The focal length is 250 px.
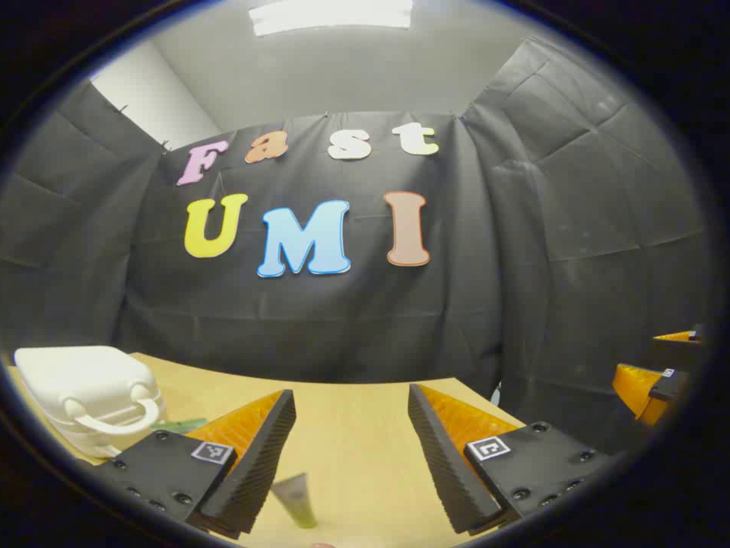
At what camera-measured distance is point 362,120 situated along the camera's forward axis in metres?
1.23

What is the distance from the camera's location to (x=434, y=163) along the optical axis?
1166 millimetres

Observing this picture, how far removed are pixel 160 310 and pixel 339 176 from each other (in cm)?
127.8

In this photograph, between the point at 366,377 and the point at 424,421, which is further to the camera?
the point at 366,377

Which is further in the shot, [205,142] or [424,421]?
[205,142]

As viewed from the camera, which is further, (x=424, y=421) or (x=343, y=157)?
(x=343, y=157)

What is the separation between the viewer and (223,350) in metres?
0.95

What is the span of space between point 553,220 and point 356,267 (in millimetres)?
840

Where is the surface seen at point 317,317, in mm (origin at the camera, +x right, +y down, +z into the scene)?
(-199, 209, 994)

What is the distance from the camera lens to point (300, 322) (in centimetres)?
98.8

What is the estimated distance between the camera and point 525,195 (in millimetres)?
752

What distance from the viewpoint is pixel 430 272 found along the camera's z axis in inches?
40.80

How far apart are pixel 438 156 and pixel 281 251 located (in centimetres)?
101.9

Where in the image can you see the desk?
[349, 415]

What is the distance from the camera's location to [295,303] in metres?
1.00

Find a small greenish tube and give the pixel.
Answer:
(296, 498)

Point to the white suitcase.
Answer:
(87, 396)

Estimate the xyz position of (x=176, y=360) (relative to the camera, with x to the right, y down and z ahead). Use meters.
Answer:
(-1.001, 0.525, 0.938)

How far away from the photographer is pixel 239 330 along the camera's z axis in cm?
96.9

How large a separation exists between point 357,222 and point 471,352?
833 mm
